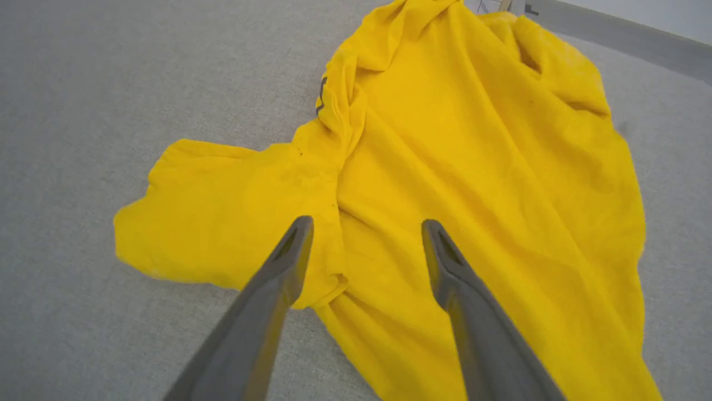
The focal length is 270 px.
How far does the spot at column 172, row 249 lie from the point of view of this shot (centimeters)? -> 15.5 cm
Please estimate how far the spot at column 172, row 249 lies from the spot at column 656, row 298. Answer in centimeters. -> 30.9 cm
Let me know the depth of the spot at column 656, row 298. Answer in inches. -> 6.9 in
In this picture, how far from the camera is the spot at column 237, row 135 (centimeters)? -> 21.4 cm
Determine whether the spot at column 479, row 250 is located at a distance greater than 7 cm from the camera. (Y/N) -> Y
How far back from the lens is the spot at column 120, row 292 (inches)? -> 6.8 in
